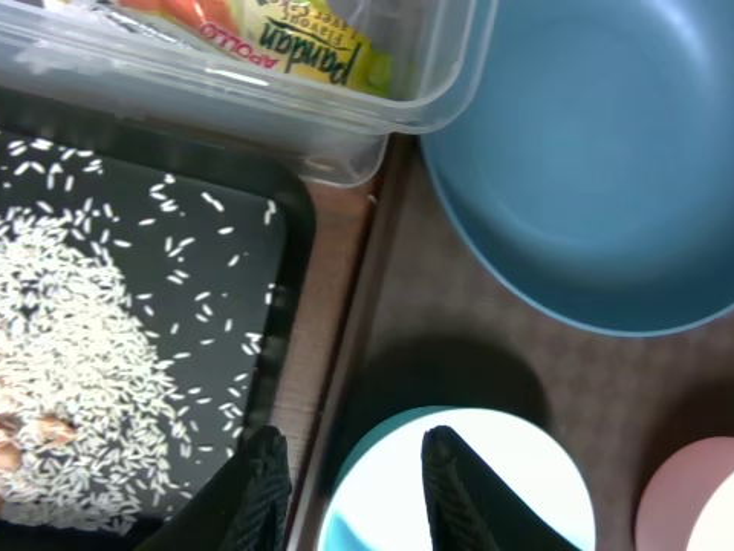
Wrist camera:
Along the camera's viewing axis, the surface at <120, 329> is 21.9 cm out.
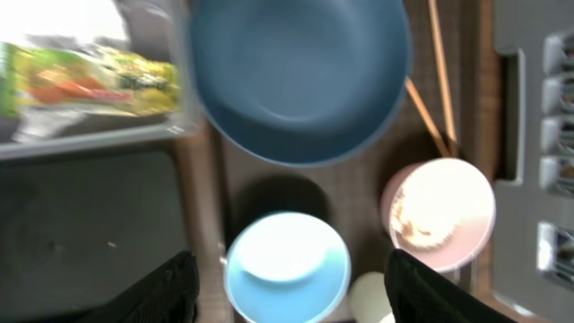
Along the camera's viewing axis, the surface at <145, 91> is 25.9 cm out.
